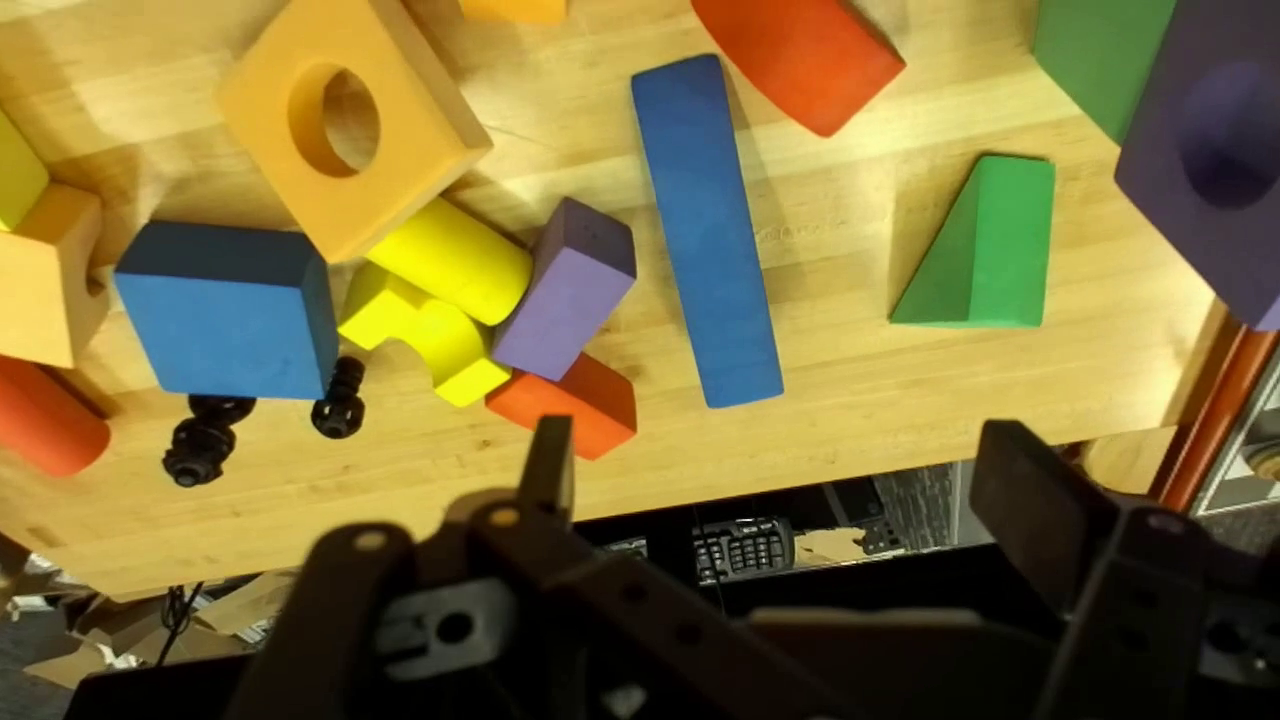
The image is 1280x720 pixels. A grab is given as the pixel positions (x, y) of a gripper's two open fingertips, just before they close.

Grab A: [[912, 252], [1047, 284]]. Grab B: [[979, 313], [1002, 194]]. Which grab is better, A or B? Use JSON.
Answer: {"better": "A", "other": "slips"}

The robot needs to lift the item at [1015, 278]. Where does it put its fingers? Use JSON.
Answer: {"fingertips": [[917, 252], [1061, 264]]}

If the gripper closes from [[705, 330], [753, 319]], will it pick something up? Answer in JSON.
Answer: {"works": false, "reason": "too_narrow"}

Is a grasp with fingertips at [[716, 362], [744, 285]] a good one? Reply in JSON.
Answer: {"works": false, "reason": "slips"}

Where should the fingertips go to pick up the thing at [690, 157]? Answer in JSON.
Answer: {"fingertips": [[643, 240], [773, 209]]}

